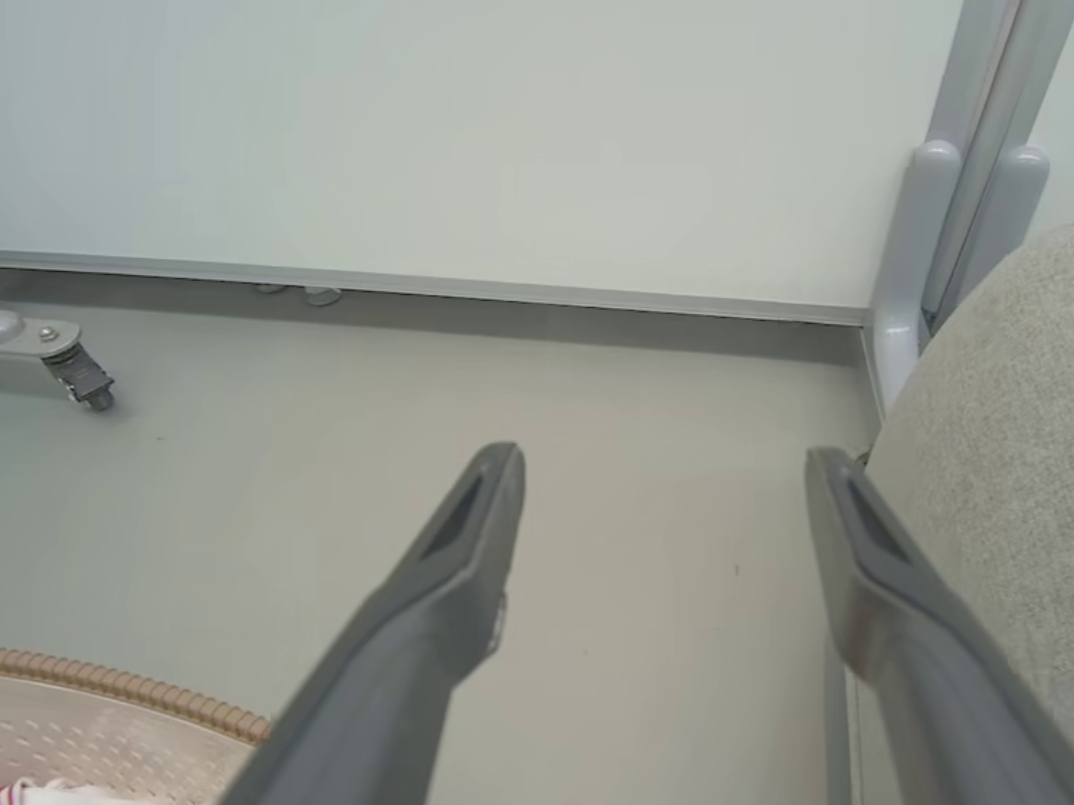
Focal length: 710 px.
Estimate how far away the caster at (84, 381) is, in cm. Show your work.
Real size: about 6.1 cm
Endpoints: (59, 353), (108, 407)
Apparent size = sqrt((108 - 59)^2 + (407 - 353)^2) = 73 px
Depth = focal length * real size / apparent size = 710 * 6.1 / 73 = 59.3 cm
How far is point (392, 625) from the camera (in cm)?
7.6
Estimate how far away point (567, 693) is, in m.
0.46
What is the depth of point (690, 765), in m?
0.43
